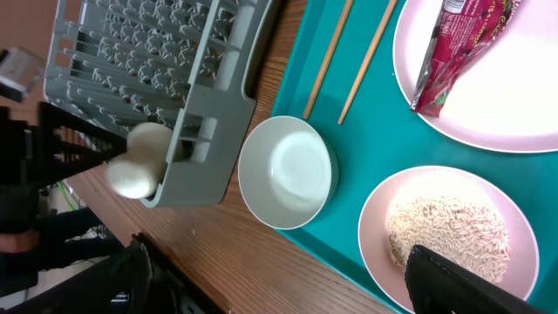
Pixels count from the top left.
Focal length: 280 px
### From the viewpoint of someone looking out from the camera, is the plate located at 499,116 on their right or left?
right

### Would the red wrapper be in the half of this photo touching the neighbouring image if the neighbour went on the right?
yes

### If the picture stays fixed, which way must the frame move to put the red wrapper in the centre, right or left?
right

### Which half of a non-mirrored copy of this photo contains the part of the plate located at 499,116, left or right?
right

